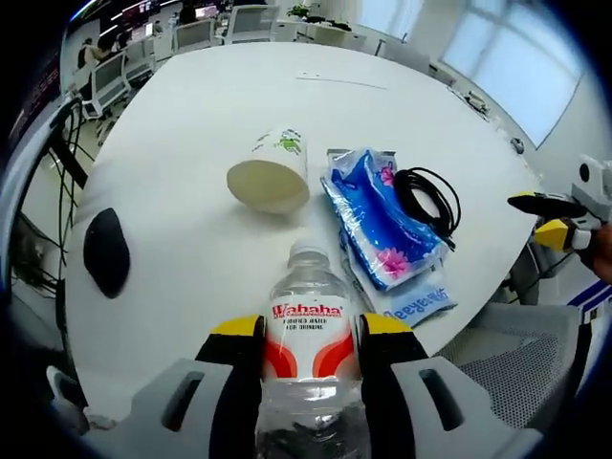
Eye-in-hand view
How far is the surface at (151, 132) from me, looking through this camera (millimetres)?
approximately 233 millimetres

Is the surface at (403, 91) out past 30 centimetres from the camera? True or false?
true

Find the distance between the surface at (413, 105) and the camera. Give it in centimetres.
approximately 45.8 centimetres

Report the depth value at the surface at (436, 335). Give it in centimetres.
approximately 16.6 centimetres

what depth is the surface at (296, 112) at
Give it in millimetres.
approximately 304 millimetres

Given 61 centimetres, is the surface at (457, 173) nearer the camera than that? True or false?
true

